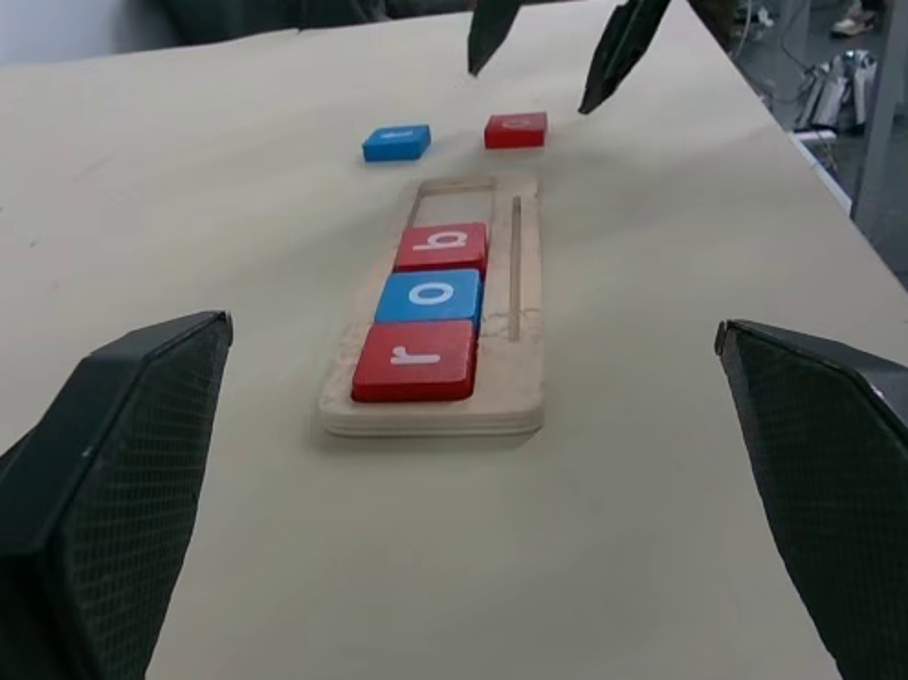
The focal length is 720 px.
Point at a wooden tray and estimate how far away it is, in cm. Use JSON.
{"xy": [505, 404], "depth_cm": 18.4}
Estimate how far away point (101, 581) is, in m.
0.063
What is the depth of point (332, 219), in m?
0.317
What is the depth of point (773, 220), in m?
0.262
